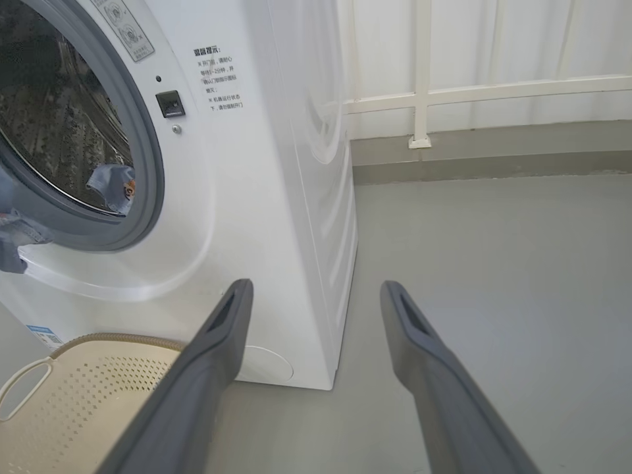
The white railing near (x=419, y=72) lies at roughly 922 millimeters from the camera.
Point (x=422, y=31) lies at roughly 863 millimeters from the camera.
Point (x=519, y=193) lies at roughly 889 millimeters from the camera.
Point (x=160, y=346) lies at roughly 490 millimeters from the camera.
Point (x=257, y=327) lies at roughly 428 millimeters from the camera.
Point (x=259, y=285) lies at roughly 381 millimeters from the camera.
